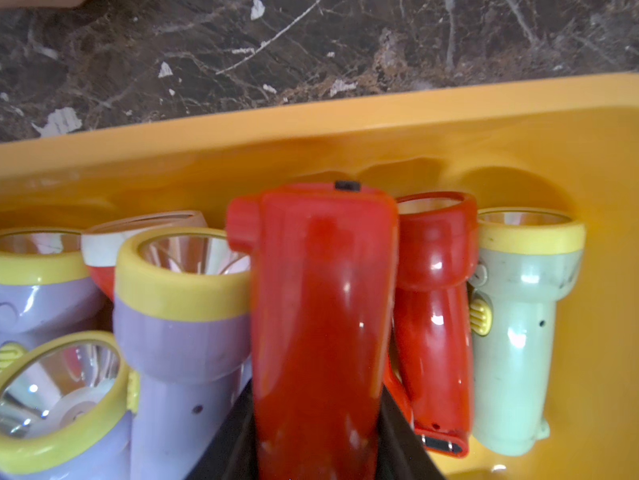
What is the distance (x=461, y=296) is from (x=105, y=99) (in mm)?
190

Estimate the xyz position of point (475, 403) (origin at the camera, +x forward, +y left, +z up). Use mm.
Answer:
(143, -82, -80)

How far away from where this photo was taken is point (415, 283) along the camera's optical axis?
113mm

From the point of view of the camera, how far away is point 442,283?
0.367ft

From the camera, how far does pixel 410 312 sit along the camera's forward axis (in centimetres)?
12.3

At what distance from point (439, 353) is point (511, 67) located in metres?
0.138

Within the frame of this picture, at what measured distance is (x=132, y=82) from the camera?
0.421 feet

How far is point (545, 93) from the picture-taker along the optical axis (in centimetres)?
7.1

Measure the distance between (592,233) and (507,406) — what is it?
0.281 ft

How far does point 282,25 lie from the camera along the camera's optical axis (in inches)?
5.01

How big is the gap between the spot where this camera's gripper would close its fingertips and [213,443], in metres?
0.039

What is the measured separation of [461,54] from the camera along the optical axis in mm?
134

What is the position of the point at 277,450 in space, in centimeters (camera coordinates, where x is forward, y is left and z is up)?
(6.9, 1.1, -5.1)

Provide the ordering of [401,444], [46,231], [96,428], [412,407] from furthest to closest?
1. [412,407]
2. [46,231]
3. [96,428]
4. [401,444]

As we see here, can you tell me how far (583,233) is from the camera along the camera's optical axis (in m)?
0.109

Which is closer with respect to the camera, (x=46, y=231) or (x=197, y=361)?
(x=197, y=361)

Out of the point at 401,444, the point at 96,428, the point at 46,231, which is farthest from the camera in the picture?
the point at 46,231

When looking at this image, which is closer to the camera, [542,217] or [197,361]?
[197,361]

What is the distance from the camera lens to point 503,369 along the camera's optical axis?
0.132 metres

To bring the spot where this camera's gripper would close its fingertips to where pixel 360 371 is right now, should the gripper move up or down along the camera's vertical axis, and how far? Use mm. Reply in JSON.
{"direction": "up", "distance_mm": 20}

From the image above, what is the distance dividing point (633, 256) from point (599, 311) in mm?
27

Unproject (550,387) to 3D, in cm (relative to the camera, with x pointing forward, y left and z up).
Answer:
(14.8, -12.6, -7.5)

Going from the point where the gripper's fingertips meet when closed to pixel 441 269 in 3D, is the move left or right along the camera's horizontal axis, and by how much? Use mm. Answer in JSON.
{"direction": "right", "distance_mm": 50}

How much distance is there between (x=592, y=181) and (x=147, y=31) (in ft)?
0.659

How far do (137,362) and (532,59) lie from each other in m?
0.207

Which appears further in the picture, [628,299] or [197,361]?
[628,299]

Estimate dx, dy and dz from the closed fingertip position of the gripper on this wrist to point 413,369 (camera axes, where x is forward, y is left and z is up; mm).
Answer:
(35, -46, -9)
